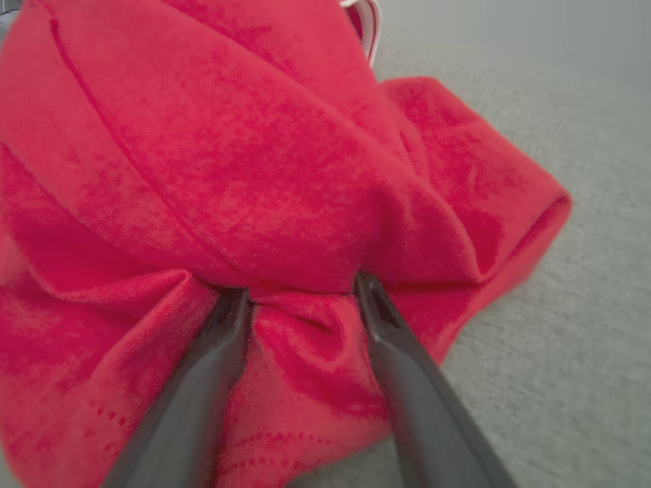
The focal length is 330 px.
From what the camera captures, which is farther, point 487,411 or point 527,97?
point 527,97

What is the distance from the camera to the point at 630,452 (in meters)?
0.084

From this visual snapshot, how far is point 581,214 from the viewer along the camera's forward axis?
139 mm

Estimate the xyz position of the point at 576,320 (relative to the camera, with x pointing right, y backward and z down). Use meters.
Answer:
(0.081, -0.108, 0.025)

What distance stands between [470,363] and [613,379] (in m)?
0.042

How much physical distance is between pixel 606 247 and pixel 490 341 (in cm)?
7.0

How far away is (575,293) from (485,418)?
0.191 ft

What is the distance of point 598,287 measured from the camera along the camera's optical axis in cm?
11.7

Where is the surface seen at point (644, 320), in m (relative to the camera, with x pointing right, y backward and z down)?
(0.106, -0.109, 0.025)

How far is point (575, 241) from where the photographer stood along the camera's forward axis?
129 mm

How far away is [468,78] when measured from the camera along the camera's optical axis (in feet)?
0.668

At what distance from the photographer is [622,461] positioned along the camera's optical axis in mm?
82

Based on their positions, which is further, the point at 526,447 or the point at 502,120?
the point at 502,120

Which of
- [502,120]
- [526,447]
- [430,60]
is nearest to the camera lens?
[526,447]

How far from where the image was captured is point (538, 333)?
0.104 metres

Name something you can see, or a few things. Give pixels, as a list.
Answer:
- garment (217, 169)

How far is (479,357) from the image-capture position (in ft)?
0.323

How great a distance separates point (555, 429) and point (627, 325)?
4.8 cm
